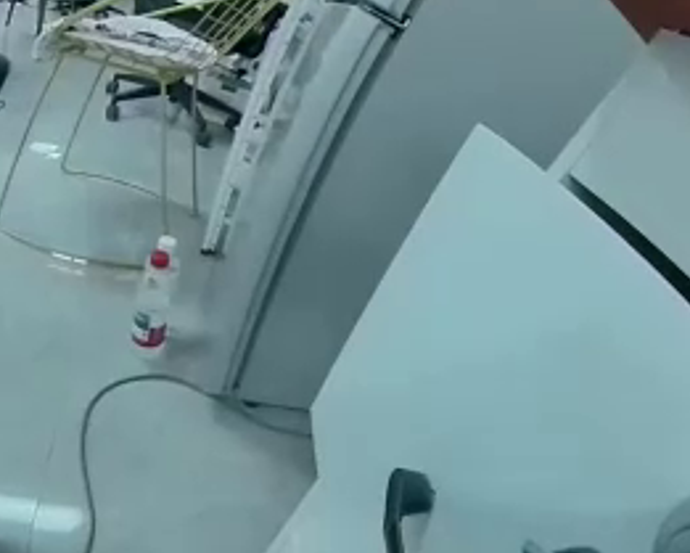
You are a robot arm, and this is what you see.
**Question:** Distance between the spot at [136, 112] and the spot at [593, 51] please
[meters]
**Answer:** 1.909 m.

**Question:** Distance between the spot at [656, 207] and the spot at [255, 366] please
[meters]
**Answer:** 0.695 m.

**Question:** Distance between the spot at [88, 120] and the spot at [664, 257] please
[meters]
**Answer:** 1.979 m.

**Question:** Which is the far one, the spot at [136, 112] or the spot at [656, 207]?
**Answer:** The spot at [136, 112].

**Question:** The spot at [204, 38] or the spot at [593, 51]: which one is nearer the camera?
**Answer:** The spot at [593, 51].

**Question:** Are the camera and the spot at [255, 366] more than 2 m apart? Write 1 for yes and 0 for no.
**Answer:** 0

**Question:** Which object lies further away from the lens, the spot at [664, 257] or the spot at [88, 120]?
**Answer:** The spot at [88, 120].

